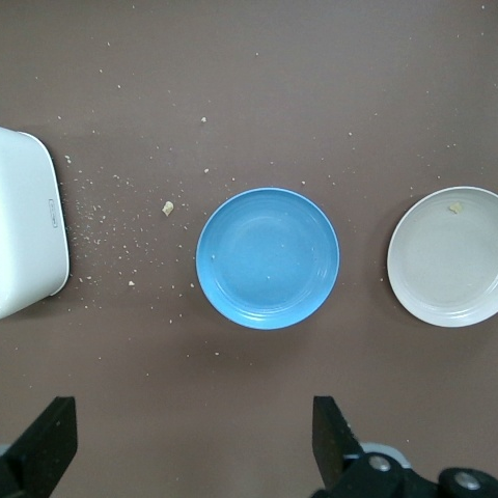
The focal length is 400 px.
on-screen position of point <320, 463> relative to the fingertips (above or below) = below
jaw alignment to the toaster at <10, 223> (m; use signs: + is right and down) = [-0.217, -0.071]
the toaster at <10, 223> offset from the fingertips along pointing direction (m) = 0.273
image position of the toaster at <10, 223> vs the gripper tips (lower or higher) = higher
